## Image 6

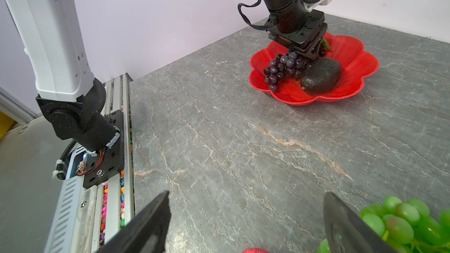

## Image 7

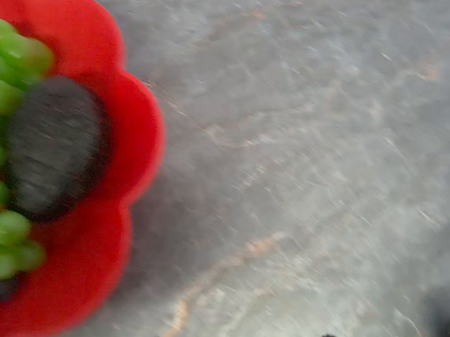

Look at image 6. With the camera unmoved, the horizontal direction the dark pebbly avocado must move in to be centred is left.
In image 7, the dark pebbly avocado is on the left.
